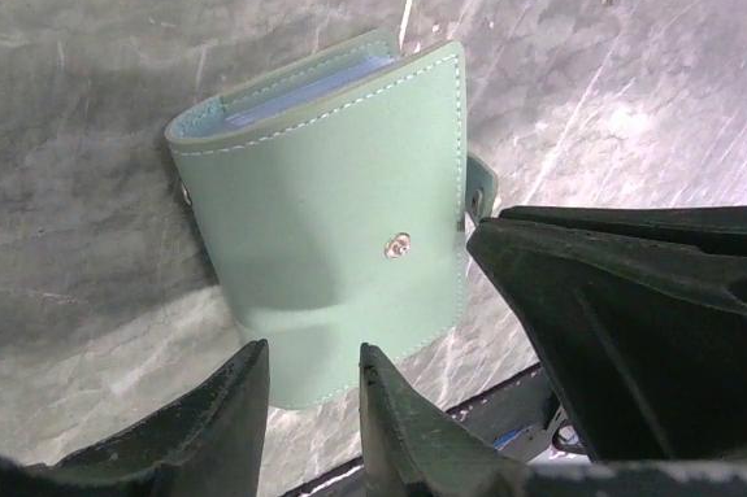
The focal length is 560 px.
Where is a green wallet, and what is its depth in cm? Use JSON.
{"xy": [335, 181], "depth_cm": 13.9}
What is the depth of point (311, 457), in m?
0.26
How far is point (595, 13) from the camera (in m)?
0.23
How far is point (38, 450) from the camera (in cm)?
15.7
